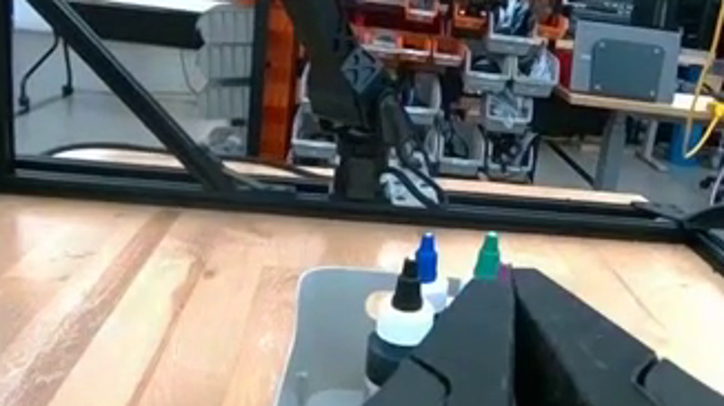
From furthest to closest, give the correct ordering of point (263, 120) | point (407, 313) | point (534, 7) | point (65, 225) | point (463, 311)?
1. point (263, 120)
2. point (534, 7)
3. point (65, 225)
4. point (407, 313)
5. point (463, 311)

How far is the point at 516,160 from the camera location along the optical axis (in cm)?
235.7

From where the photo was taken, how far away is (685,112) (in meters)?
2.183

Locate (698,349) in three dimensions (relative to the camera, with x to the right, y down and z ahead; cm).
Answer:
(26.0, 11.3, 53.2)

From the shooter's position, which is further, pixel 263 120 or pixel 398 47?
pixel 263 120

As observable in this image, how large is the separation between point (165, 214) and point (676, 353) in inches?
19.06

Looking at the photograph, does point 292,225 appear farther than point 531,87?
No

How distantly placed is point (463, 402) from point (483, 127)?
2.314 meters

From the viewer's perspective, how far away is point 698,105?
2238 millimetres

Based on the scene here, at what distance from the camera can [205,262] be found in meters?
0.620

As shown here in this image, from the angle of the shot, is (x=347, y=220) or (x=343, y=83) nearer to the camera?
(x=343, y=83)

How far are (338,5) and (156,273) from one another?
0.279 metres

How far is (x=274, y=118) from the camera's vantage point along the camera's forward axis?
2.647 meters

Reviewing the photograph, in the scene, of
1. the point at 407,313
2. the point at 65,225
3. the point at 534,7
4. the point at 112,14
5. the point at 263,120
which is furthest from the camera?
the point at 112,14

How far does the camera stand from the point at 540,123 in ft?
8.366

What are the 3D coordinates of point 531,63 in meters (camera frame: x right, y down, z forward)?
(0.550, -0.452, 2.256)

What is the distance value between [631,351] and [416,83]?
2.355 metres

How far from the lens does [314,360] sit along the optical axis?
17.13 inches

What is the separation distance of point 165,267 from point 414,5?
187.2 cm

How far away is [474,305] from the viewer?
0.298 ft

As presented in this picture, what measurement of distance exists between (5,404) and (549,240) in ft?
1.663

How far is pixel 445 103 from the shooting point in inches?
94.16

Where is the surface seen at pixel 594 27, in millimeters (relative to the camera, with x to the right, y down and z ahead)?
(740, -559, 2197)
